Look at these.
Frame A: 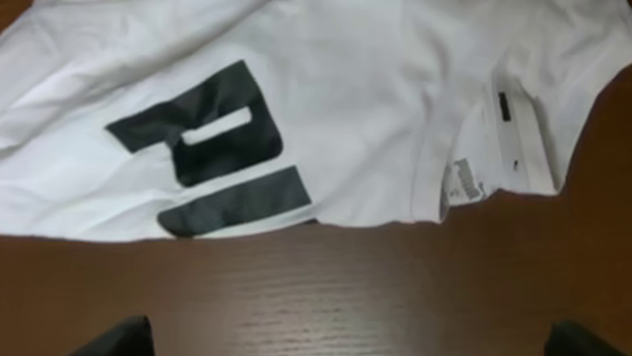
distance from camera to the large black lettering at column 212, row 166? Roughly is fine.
28 centimetres

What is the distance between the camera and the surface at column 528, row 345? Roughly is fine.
28 centimetres

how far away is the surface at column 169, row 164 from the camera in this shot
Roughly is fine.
28 centimetres

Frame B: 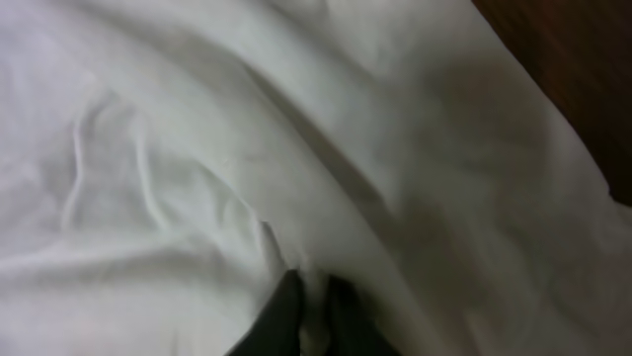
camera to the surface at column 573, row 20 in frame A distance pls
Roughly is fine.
24 centimetres

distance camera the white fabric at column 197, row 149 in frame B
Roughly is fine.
13 centimetres

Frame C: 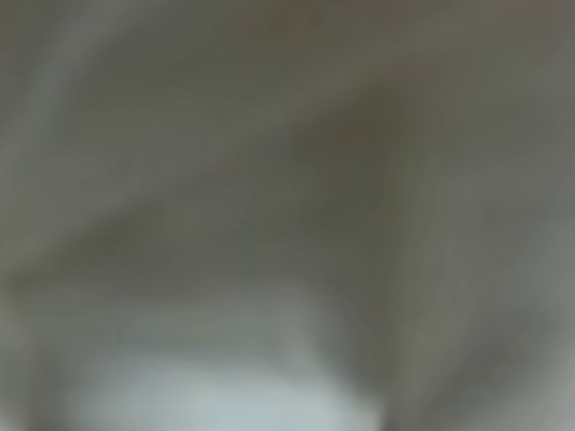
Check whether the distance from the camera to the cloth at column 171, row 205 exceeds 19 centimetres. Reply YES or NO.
NO

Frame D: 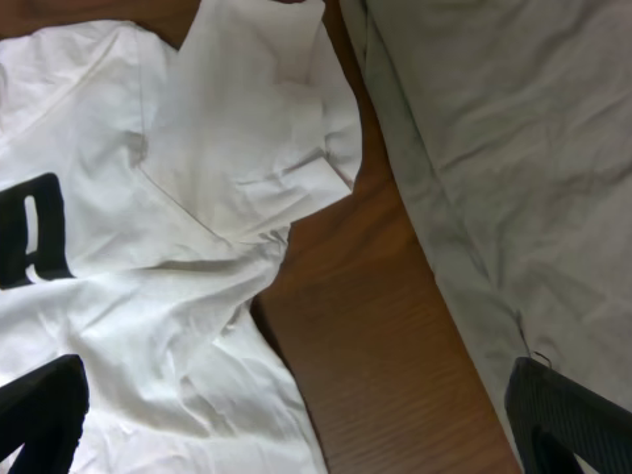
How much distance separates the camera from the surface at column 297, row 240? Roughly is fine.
29 centimetres

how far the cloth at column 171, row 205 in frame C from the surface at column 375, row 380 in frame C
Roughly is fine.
4 centimetres

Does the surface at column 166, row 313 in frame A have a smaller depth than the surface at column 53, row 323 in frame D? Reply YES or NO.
NO

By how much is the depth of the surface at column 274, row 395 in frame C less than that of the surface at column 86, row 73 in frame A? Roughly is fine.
19 centimetres

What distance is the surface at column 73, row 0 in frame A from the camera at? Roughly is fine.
27 centimetres

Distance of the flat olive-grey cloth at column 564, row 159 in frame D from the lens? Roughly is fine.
30 centimetres

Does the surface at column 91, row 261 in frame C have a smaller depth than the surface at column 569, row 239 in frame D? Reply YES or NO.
YES

